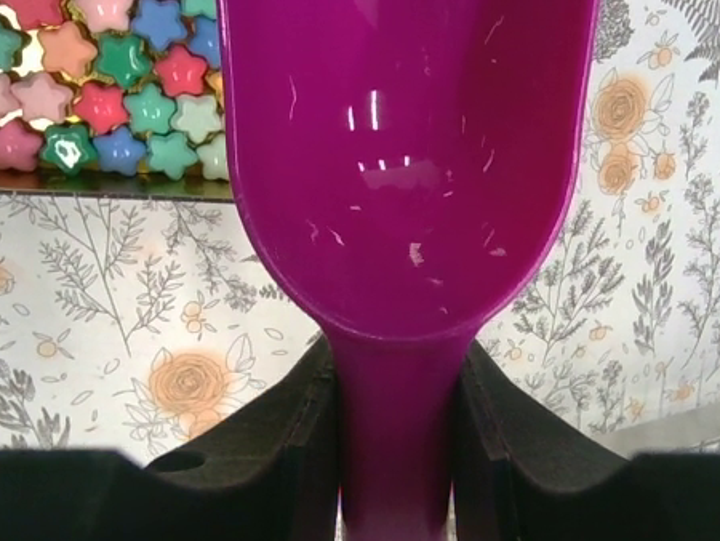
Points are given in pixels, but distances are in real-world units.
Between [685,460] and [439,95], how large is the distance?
0.078 m

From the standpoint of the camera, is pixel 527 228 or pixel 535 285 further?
pixel 535 285

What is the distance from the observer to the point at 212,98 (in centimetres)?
30.5

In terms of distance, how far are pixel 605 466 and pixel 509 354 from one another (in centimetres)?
37.2

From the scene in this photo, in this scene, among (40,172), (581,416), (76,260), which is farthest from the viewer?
(581,416)

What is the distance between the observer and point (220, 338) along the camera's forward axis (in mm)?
371

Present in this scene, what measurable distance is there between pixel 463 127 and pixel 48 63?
0.246 metres

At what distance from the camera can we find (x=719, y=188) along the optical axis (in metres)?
0.431

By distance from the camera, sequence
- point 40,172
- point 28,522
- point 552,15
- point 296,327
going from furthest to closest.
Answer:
point 296,327 → point 40,172 → point 552,15 → point 28,522

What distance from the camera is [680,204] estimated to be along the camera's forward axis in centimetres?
42.6

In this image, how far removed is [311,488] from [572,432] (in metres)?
0.036

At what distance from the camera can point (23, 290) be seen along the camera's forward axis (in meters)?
0.333

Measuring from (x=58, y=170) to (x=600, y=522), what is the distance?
0.308m

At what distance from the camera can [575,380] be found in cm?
45.8

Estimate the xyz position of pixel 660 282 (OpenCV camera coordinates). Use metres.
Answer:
(0.221, 0.009, 0.447)

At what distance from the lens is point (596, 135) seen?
1.274 ft

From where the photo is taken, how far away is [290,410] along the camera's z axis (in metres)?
0.096

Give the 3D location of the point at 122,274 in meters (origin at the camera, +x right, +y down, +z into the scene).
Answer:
(-0.126, 0.002, 0.343)

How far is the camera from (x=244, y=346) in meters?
0.377

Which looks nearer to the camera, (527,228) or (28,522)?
(28,522)

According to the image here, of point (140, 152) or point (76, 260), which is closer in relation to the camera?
point (140, 152)

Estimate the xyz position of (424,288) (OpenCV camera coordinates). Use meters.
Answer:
(0.011, 0.003, 0.105)

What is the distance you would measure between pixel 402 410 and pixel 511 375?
34.8cm
